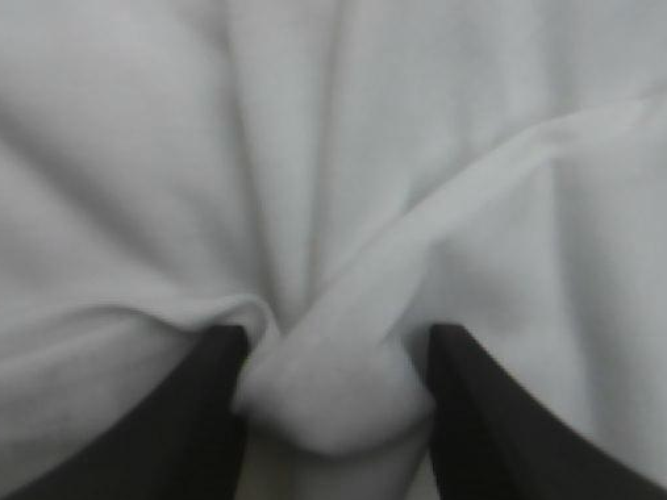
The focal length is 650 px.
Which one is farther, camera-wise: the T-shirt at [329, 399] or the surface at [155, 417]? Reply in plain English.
The T-shirt at [329, 399] is farther.
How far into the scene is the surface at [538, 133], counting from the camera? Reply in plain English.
The camera is 11.9 centimetres from the surface at [538, 133].
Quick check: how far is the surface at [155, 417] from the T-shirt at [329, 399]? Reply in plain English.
That's roughly 3.8 centimetres.
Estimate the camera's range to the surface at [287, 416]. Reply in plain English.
It's 11.7 centimetres away.
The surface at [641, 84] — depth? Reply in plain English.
That's 11.9 centimetres.
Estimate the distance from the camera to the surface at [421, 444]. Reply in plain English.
12.5 centimetres.
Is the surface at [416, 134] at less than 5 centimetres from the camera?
No
